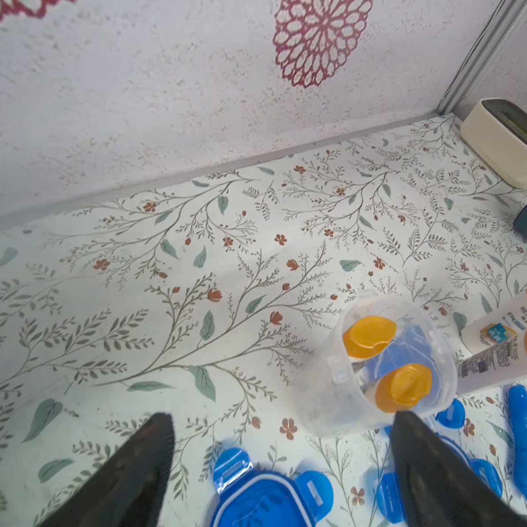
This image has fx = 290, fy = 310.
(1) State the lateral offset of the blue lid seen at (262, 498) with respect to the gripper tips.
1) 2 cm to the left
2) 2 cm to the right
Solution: 1) 2 cm to the left
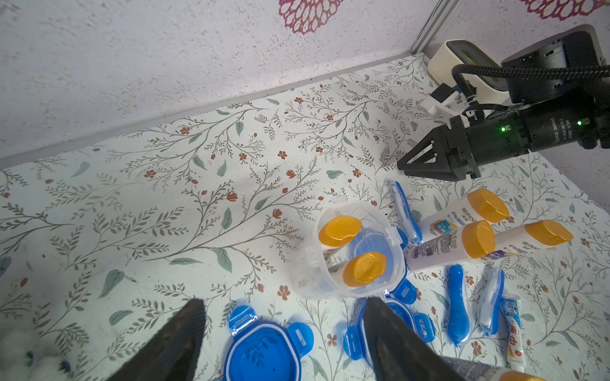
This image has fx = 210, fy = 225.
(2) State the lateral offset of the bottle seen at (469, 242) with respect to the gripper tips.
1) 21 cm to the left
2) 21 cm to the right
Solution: 2) 21 cm to the right
